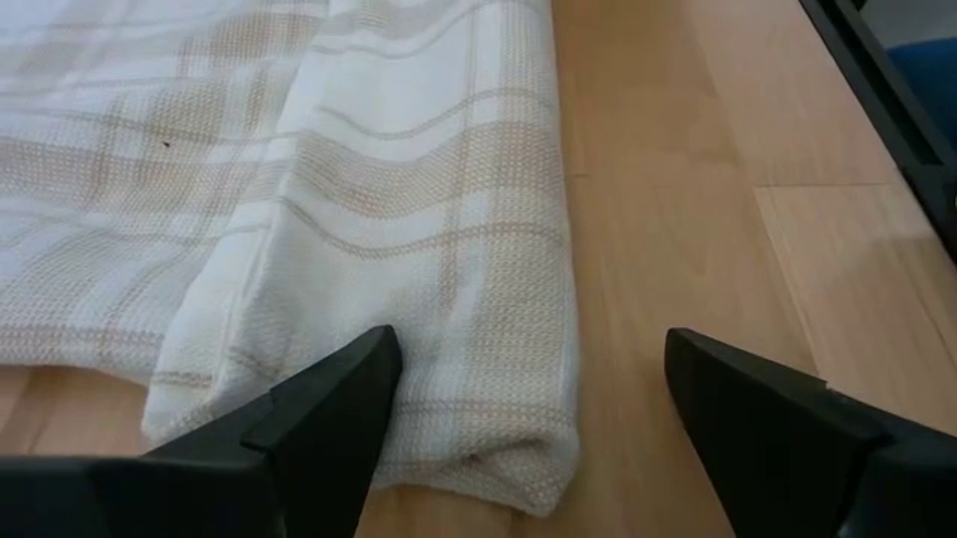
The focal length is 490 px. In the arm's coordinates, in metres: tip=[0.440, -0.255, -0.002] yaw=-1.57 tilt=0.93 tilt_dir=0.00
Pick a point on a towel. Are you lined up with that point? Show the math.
Towel: at (280, 157)
Where the gripper would land if lowered vertically: (527, 357)
Offset right in the picture ≈ -0.065 m
Offset up in the picture ≈ 0.054 m
Picture right, in the arm's axes = (cos(yaw), sin(yaw)) = (cos(-1.57), sin(-1.57)) = (0.001, -1.000)
Picture up, in the arm's axes = (-sin(yaw), cos(yaw)) = (1.000, 0.001)
Move = offset right × picture right + offset up × picture up = -0.065 × (0.001, -1.000) + 0.054 × (1.000, 0.001) = (0.054, 0.065) m
Target = tip + move = (0.440, -0.255) + (0.054, 0.065) = (0.494, -0.190) m
Length of the move = √(0.054² + 0.065²) = 0.085 m
Lined up (within 0.02 m)? 0.085 ≥ 0.02, so no
